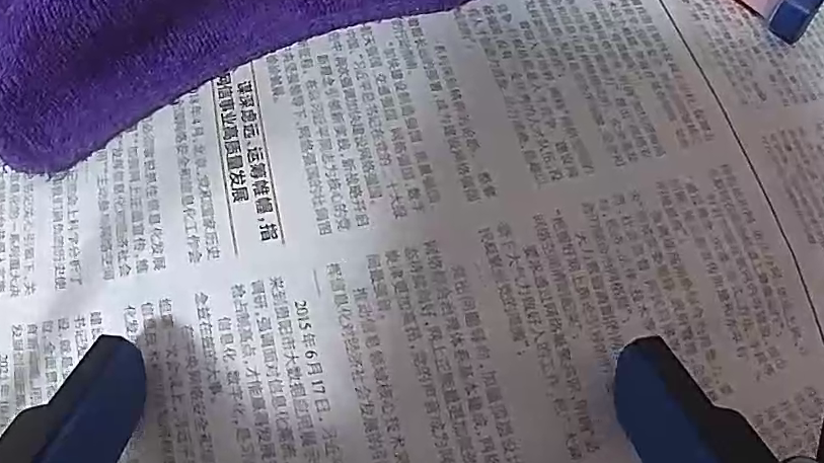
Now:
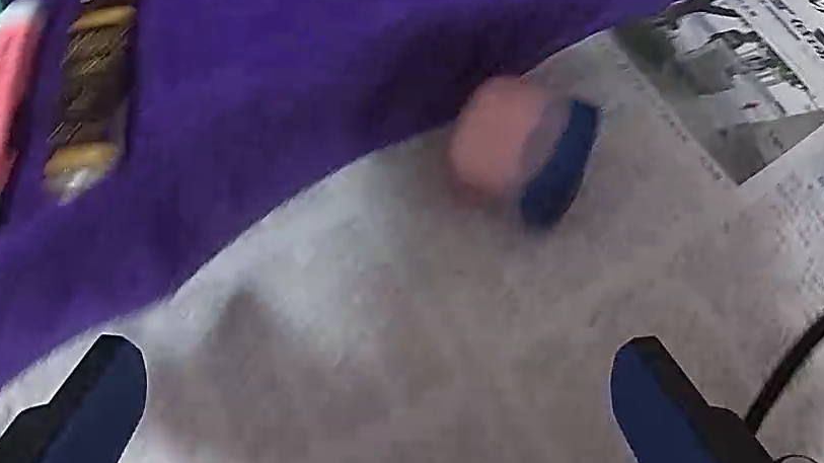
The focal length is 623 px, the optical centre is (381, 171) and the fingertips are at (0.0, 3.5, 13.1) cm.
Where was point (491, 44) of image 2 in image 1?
out of view
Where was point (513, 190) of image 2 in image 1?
[767, 5]
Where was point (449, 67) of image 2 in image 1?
out of view
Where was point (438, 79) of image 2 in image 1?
out of view
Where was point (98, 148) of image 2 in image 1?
out of view
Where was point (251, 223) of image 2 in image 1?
out of view
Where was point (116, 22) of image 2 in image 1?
out of view
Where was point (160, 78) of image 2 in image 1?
out of view
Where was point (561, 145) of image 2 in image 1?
out of view
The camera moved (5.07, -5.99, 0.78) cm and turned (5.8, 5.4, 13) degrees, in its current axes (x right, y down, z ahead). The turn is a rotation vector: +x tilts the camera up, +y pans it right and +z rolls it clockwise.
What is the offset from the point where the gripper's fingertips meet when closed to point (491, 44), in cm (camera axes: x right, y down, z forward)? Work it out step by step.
Same point in image 1: out of view, so can't triangulate
Estimated depth: about 16.2 cm
Right of the camera = (x - centre x) * depth / focal length = (491 - 381) * 16.2 / 623 = 2.9 cm
Down from the camera = (y - centre y) * depth / focal length = (44 - 171) * 16.2 / 623 = -3.3 cm
From the fingertips = (right, down, depth) - fingertips = (2.9, -3.3, 16.2) - (0.0, 3.5, 13.1) = (2.9, -6.8, 3.1) cm
If I closed now, would that point be between the fingertips? no
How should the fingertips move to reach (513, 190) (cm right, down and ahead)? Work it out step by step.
Same point in image 1: (767, 5)
Lens distortion: too large to triangulate
Estimated depth: about 15.3 cm
Right of the camera = (x - centre x) * depth / focal length = (513 - 381) * 15.3 / 623 = 3.2 cm
Down from the camera = (y - centre y) * depth / focal length = (190 - 171) * 15.3 / 623 = 0.5 cm
From the fingertips = (right, down, depth) - fingertips = (3.2, 0.5, 15.3) - (0.0, 3.5, 13.1) = (3.2, -3.0, 2.2) cm
If I closed now, would that point be between the fingertips? no
